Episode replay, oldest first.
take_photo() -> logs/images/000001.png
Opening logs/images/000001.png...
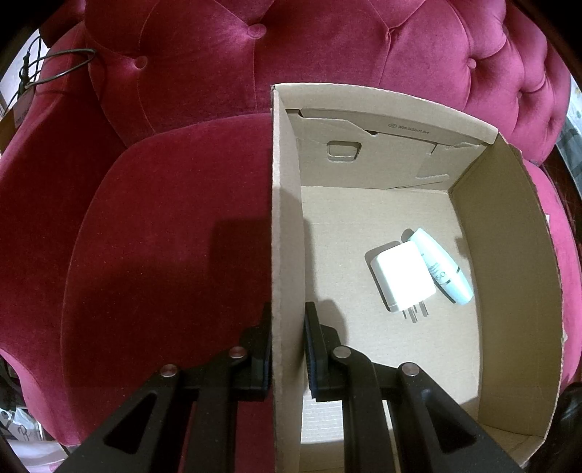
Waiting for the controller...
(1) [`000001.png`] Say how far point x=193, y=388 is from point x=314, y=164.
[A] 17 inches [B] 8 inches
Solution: [B] 8 inches
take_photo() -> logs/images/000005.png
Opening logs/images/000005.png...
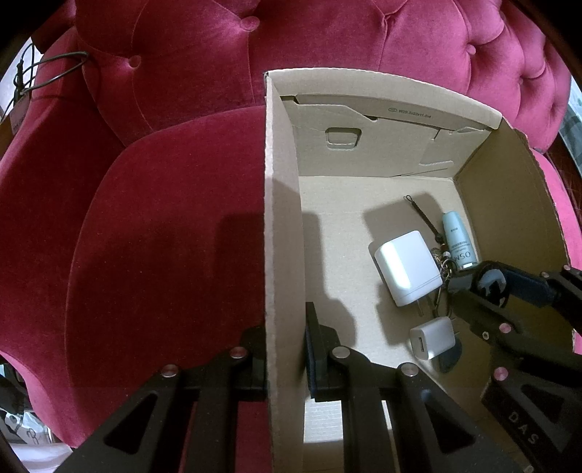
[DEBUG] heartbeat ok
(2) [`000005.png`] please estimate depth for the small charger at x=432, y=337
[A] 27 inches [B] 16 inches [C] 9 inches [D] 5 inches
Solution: [D] 5 inches
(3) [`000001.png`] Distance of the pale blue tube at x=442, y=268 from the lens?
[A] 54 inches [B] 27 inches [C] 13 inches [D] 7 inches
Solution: [D] 7 inches
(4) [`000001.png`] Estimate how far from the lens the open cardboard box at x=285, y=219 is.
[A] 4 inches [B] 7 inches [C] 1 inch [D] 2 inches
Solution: [A] 4 inches
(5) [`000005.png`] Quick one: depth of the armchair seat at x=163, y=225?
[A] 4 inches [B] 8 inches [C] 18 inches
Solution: [B] 8 inches
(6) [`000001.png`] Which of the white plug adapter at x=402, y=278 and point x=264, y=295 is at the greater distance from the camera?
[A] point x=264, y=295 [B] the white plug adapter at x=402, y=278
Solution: [A] point x=264, y=295
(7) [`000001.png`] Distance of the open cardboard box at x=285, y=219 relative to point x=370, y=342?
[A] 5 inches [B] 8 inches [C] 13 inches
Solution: [A] 5 inches
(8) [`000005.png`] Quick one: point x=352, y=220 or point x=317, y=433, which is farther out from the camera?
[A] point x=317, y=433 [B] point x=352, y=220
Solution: [B] point x=352, y=220
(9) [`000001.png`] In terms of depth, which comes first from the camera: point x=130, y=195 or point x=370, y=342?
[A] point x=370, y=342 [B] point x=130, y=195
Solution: [A] point x=370, y=342
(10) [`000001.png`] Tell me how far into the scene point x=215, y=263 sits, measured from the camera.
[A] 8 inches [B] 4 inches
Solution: [A] 8 inches
